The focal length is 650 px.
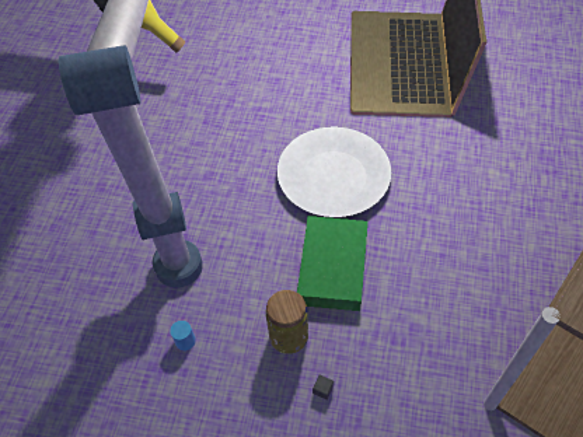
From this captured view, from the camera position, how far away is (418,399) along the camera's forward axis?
1011 mm

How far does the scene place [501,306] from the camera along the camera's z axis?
1.096 meters

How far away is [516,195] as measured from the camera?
1.226 meters

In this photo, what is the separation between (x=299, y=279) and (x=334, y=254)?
78 mm

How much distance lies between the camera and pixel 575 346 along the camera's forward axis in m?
1.035

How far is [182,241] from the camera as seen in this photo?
3.552 ft

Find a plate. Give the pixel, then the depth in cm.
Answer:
[334,171], 126.9 cm

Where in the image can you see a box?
(332,264)

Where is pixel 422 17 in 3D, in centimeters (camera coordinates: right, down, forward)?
(30.4, -46.7, 150.3)

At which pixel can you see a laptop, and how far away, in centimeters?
[418, 52], 143.7 centimeters

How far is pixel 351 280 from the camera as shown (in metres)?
1.093

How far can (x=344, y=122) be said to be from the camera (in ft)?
4.412

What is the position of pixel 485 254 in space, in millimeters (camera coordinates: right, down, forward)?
(352, 65, 1155)

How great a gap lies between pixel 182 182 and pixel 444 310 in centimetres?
55.1

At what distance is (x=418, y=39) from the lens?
145.9 centimetres

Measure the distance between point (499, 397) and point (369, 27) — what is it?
90.2cm
